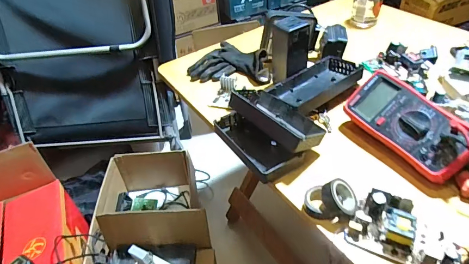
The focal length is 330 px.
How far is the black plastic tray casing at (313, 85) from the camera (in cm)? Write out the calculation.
Edges: (264, 90), (363, 67)
True size ≈ 19.0 cm
Size in pixels = sqrt((363 - 264)^2 + (90 - 67)^2) = 102 px
Distance from the camera = focal length * true size / size in pixels = 330 * 19.0 / 102 = 61.5 cm
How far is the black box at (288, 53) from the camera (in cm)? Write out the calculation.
Edges: (289, 16), (289, 76)
True size ≈ 11.5 cm
Size in pixels = 76 - 16 = 60 px
Distance from the camera = focal length * true size / size in pixels = 330 * 11.5 / 60 = 63.2 cm
